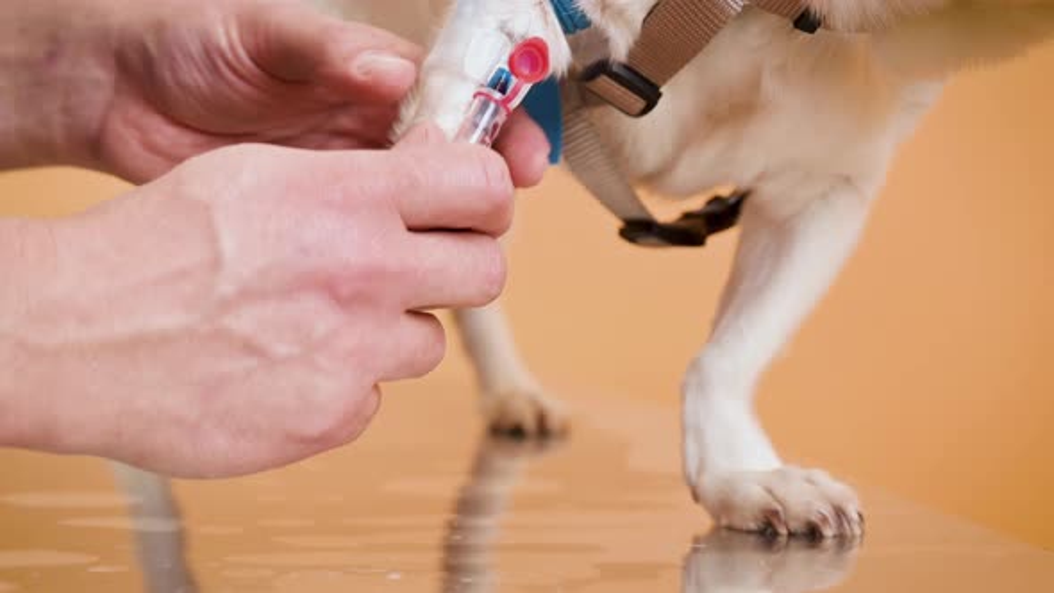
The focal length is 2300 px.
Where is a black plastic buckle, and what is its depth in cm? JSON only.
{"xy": [686, 224], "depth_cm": 96.0}
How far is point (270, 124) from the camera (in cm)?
89.3
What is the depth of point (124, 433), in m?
0.67
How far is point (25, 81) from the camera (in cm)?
92.4
